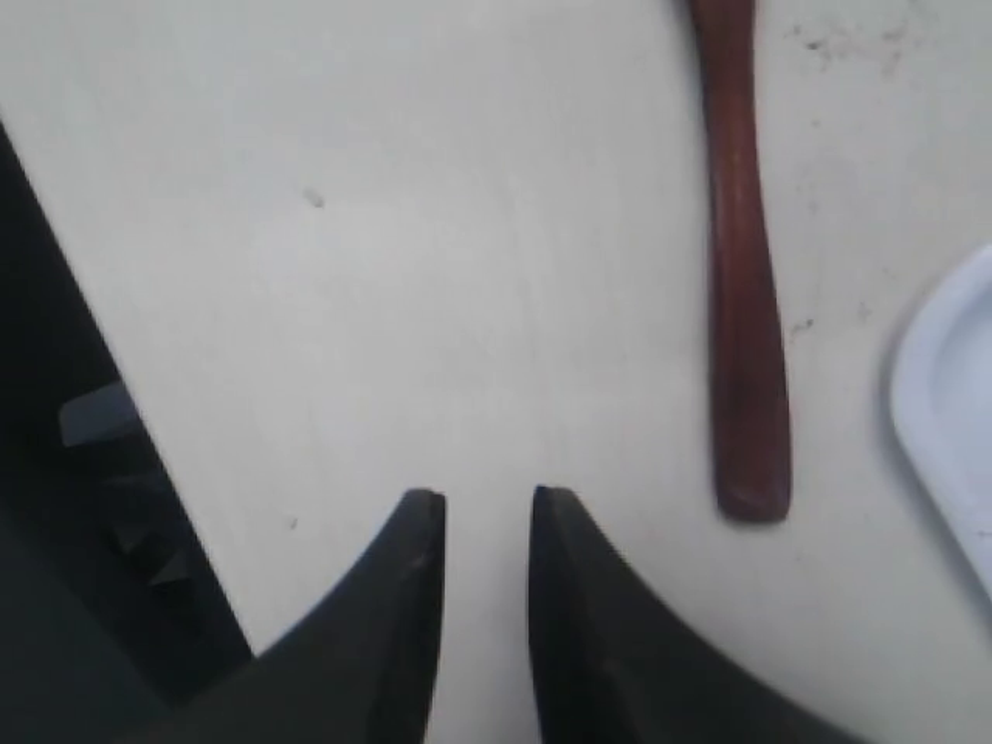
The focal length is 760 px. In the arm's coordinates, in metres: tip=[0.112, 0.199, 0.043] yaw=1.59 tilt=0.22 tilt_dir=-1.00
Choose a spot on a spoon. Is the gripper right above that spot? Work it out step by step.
Spoon: pixel (743, 309)
Where the gripper would land: (531, 388)
Offset right in the picture ≈ 0.039 m
Offset up in the picture ≈ 0.026 m
Picture right, in the arm's axes = (cos(yaw), sin(yaw)) = (cos(1.59), sin(1.59)) = (-0.019, 1.000)
Picture up, in the arm's axes = (-sin(yaw), cos(yaw)) = (-1.000, -0.019)
Move = offset right × picture right + offset up × picture up = 0.039 × (-0.019, 1.000) + 0.026 × (-1.000, -0.019) = (-0.027, 0.039) m
Goal = tip + move = (0.112, 0.199) + (-0.027, 0.039) = (0.085, 0.238) m
Length of the move = √((-0.027)² + 0.039²) = 0.047 m
Lined up (within 0.02 m)? 0.047 ≥ 0.02, so no
